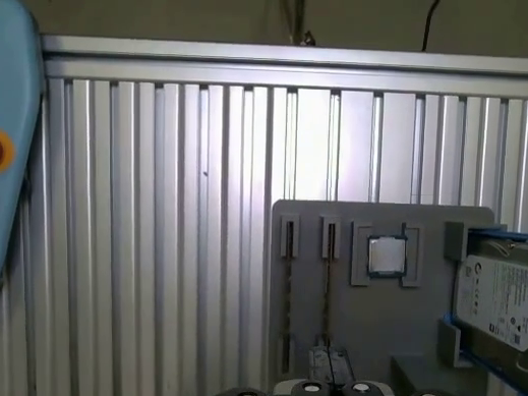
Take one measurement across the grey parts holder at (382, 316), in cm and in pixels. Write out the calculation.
Physical span ~ 17.0 cm
Opposite edges: (270, 294), (451, 303)
Span in pixels = sqrt((451 - 270)**2 + (303 - 294)**2) = 181 px
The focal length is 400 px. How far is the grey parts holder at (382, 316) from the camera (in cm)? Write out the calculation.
Distance from the camera = focal length * physical span / span in pixels = 400 * 17.0 / 181 = 37.6 cm
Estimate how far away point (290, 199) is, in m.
0.369
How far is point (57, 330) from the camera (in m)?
0.373
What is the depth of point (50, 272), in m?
0.371
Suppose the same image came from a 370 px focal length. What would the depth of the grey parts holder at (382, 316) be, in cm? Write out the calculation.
Distance from the camera = focal length * physical span / span in pixels = 370 * 17.0 / 181 = 34.8 cm
